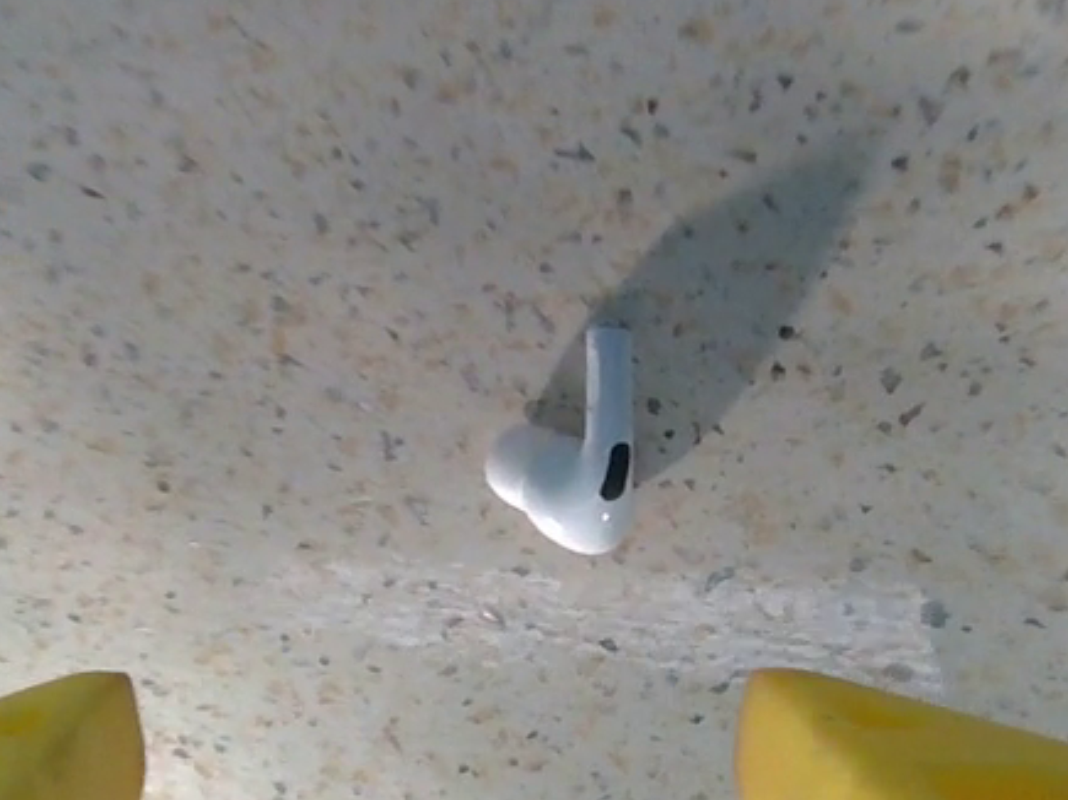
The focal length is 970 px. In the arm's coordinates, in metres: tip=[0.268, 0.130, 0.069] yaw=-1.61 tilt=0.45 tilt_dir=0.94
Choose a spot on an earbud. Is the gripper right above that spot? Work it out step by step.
Earbud: pixel (553, 477)
Going straight down, the gripper lands at: (556, 544)
Offset right in the picture ≈ 0.000 m
Offset up in the picture ≈ 0.010 m
Picture right, in the arm's axes = (cos(yaw), sin(yaw)) = (cos(-1.61), sin(-1.61)) = (-0.039, -0.999)
Picture up, in the arm's axes = (-sin(yaw), cos(yaw)) = (0.999, -0.039)
Move = offset right · picture right + offset up · picture up = 0.000 · (-0.039, -0.999) + 0.010 · (0.999, -0.039) = (0.010, 0.000) m
New position = tip + move = (0.268, 0.130) + (0.010, 0.000) = (0.278, 0.130) m
Length of the move = √(0.010² + 0.000²) = 0.010 m
Lined up (within 0.02 m)? 0.010 < 0.02, so yes
